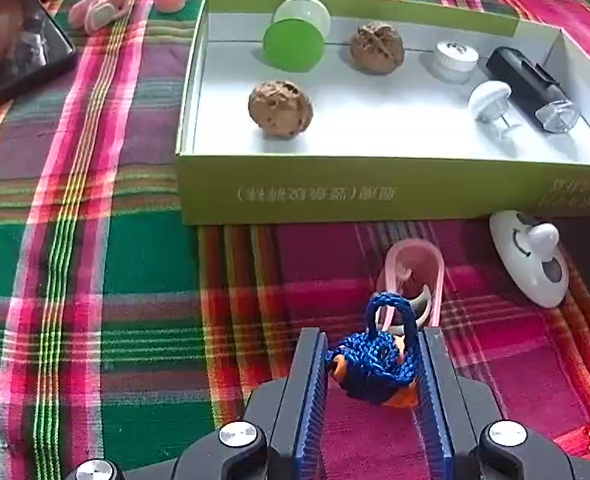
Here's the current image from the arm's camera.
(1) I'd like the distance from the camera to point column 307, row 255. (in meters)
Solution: approximately 0.181 meters
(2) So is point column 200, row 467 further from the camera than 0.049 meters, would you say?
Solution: yes
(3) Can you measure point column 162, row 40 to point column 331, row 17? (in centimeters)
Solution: approximately 10.4 centimeters
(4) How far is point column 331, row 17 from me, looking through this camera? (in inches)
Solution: approximately 10.3 inches
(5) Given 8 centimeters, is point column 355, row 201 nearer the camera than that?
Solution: no
